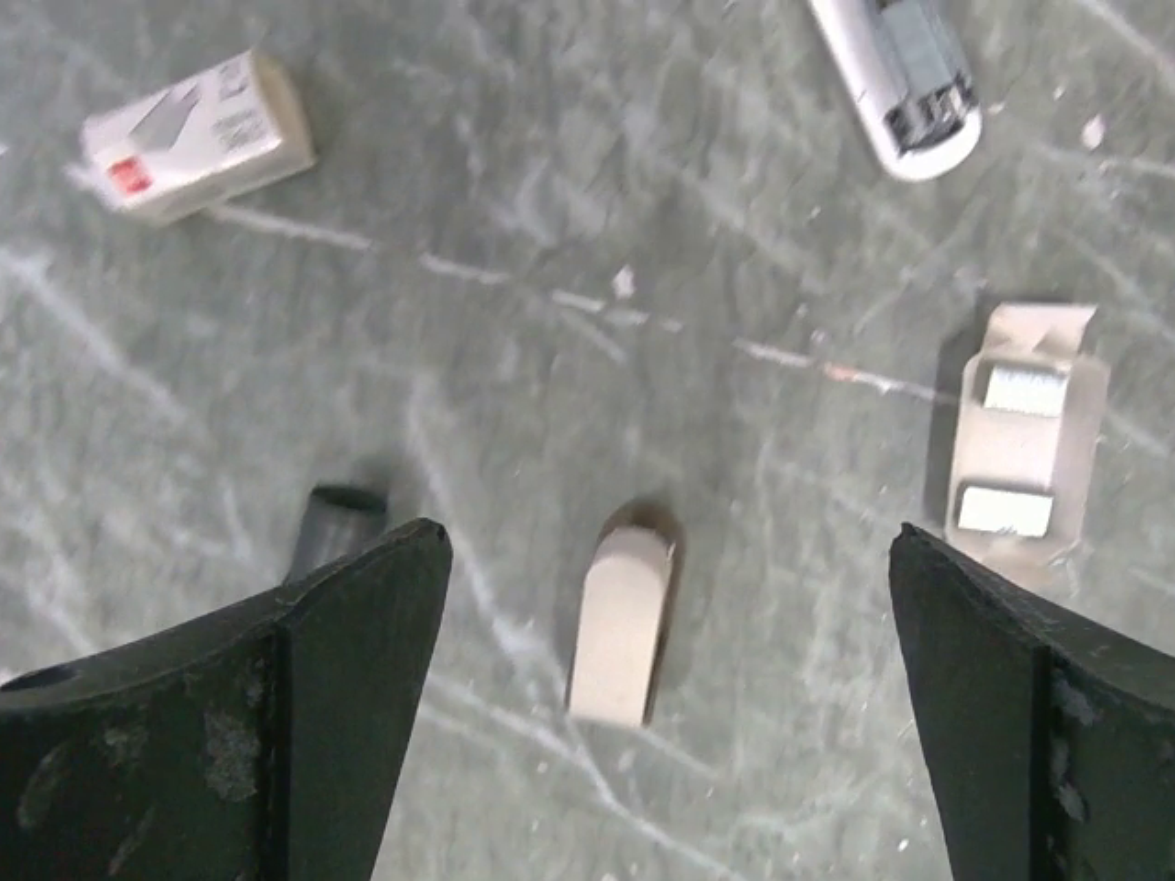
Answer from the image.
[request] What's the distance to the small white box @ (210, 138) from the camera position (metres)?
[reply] The camera is 0.219 m from the small white box @ (210, 138).
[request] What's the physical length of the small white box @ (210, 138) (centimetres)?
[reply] Somewhere around 6.0 cm.
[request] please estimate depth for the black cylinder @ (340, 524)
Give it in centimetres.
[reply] Close to 23.3 cm.
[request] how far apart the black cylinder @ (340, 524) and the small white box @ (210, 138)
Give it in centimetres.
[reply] Roughly 11.4 cm.
